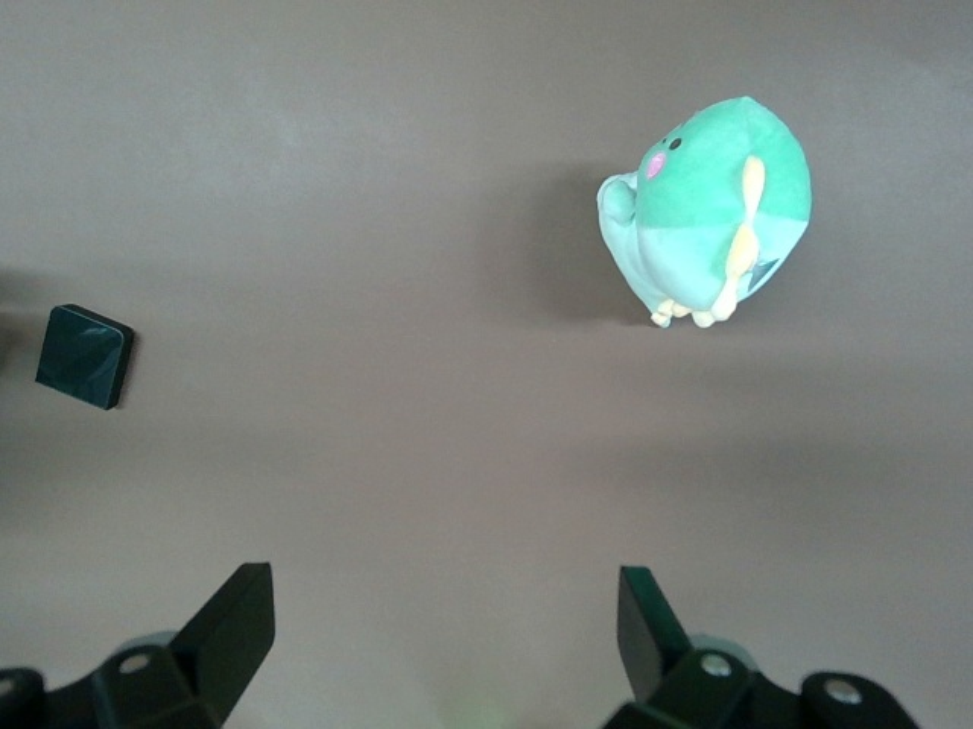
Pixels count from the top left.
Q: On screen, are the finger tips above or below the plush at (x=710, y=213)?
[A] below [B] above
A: [A]
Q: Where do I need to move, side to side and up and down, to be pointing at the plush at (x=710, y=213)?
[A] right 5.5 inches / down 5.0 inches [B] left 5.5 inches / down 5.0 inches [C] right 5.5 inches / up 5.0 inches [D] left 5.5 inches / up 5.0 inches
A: [C]
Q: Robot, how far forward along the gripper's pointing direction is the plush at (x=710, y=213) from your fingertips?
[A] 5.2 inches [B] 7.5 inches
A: [B]
